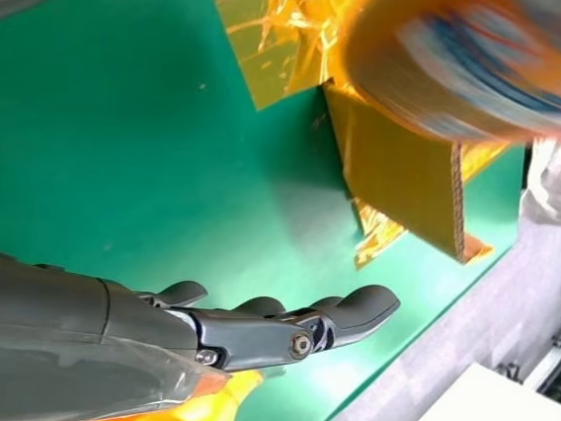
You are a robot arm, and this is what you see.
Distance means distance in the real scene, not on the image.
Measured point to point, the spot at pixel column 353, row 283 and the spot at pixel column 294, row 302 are 0.069m apart.
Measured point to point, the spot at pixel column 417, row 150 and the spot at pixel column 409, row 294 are 0.277m apart.
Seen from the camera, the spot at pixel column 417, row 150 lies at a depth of 0.249m.
